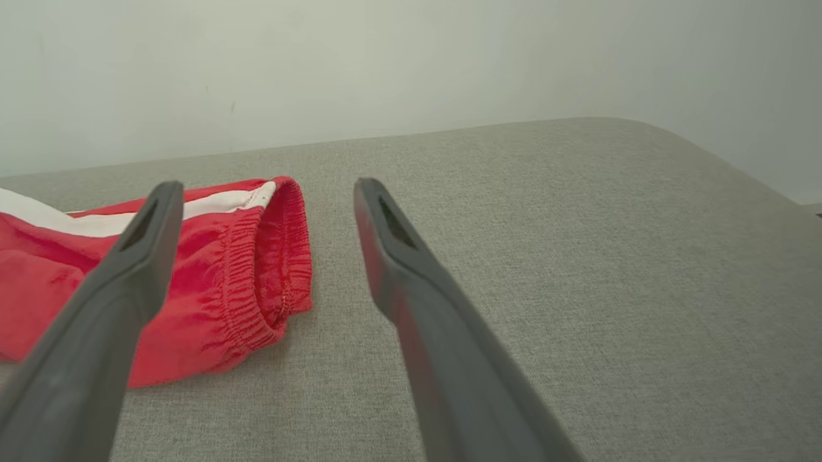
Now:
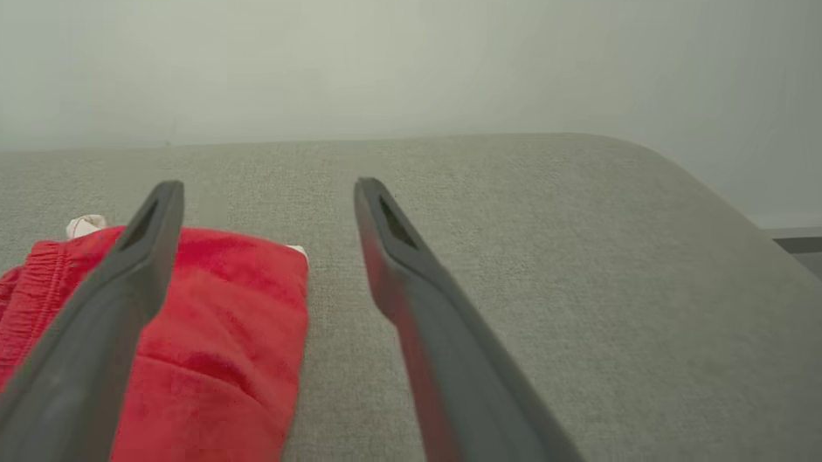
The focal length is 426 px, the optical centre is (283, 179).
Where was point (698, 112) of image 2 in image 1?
[695, 97]
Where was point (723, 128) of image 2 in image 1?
[722, 111]
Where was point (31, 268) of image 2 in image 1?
hidden
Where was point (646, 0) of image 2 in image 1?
[631, 4]
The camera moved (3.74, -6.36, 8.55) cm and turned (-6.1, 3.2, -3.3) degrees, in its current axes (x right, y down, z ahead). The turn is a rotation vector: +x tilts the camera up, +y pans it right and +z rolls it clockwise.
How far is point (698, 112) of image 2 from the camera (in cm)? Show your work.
In image 1: (695, 97)
Lens distortion: too large to triangulate
Depth by eye ≈ 54.1 cm
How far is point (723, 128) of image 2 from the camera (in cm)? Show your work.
In image 1: (722, 111)
Lens distortion: too large to triangulate
Depth by eye ≈ 55.2 cm
